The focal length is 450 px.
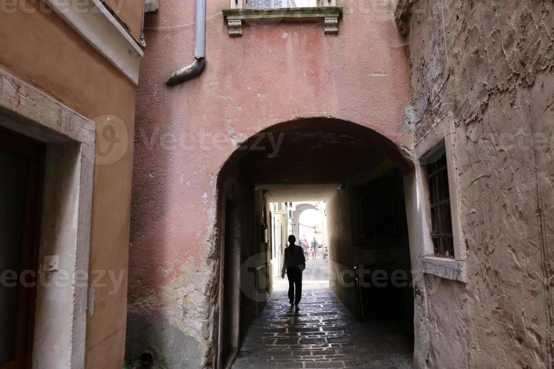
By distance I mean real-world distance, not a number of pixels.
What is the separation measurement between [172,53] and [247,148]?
1292 mm

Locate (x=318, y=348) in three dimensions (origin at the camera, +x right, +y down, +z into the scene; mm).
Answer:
(612, 2372, 6718)

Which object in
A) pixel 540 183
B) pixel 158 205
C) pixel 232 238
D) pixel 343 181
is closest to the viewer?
pixel 540 183

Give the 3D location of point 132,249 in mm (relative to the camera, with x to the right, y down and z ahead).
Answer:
(-1427, 636, 4644)

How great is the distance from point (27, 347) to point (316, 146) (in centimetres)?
484

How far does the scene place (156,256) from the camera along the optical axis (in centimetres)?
463

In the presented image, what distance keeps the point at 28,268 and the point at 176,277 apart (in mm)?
1920

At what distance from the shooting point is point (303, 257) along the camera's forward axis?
11.0m

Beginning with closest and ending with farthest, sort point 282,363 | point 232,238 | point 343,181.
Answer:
point 282,363 → point 232,238 → point 343,181

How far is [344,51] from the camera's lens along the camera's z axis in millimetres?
4813

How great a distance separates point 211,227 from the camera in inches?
183

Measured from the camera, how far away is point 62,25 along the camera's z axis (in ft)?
8.99

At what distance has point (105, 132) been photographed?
3277mm

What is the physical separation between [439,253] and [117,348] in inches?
113

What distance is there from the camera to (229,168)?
16.3 ft

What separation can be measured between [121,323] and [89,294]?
0.58 meters

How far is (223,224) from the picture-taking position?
551 centimetres

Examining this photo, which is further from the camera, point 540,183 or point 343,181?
point 343,181

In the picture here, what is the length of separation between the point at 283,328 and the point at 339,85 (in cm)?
514

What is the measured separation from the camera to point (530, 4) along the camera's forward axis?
2.23 m

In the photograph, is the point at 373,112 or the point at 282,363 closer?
the point at 373,112

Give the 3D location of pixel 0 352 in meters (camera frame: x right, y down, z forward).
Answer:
(-1.48, 0.90, 2.59)
